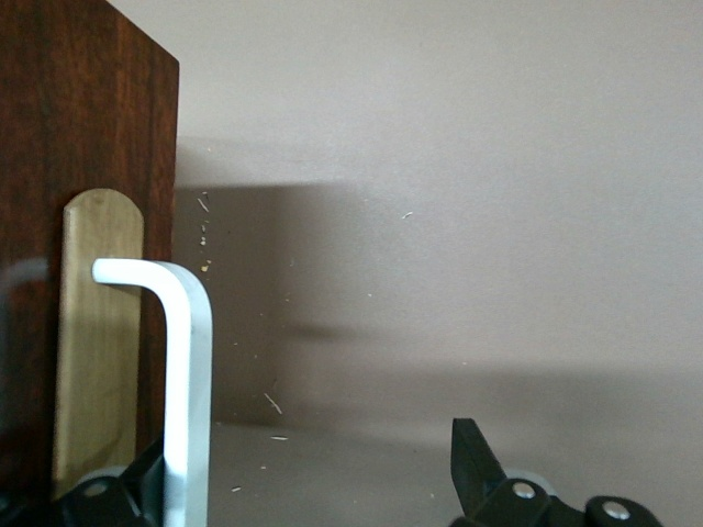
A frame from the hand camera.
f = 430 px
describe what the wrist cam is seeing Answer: A dark reddish-brown wooden panel with a light wood plate and a curved white bar stands at the left against a plain grey surface scattered with small bits of debris, with black gripper parts along the bottom edge.
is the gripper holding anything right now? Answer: No, I don't see anything held between the black gripper parts at the bottom edge.
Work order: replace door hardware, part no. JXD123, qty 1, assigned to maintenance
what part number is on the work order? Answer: The part number is JXD123.
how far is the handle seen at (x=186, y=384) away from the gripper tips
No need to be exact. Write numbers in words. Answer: seven centimetres
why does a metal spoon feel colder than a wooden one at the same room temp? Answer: Metal conducts heat away from your hand faster than wood does.
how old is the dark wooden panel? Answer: I can't tell its age from the photo.
